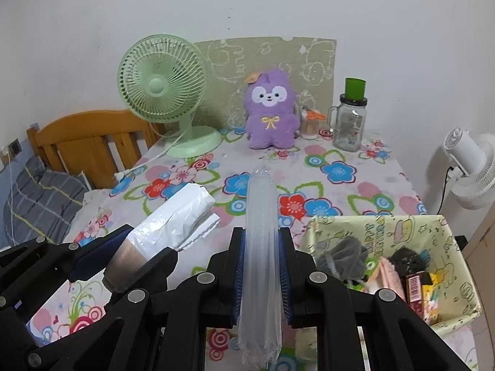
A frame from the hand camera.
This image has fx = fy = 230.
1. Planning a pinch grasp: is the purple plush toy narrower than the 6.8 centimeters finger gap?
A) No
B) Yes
A) No
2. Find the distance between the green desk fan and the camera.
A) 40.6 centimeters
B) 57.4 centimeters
A) 40.6 centimeters
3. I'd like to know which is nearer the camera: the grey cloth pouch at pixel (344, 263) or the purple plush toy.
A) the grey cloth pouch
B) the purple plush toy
A) the grey cloth pouch
